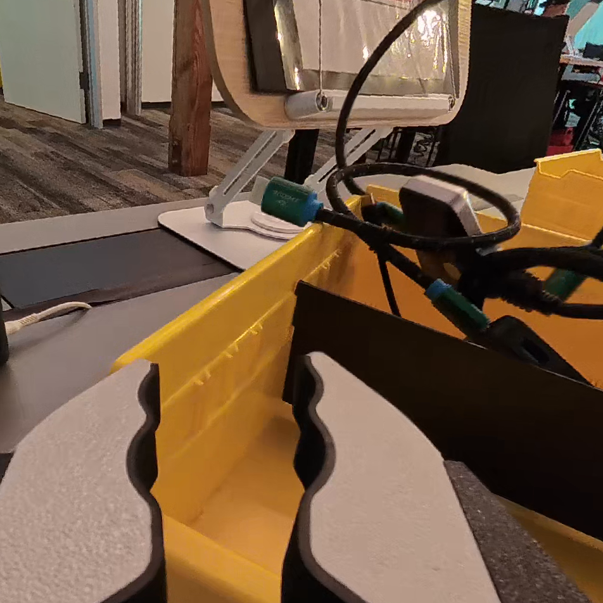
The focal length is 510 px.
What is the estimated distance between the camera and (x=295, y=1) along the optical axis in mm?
400

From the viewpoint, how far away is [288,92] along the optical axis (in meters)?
0.40

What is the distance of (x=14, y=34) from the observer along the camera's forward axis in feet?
13.76

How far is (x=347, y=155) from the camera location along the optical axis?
1.955 feet

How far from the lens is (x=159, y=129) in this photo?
14.433ft

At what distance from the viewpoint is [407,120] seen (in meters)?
0.51

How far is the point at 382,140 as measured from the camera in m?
3.97

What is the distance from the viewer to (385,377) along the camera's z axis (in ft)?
0.86
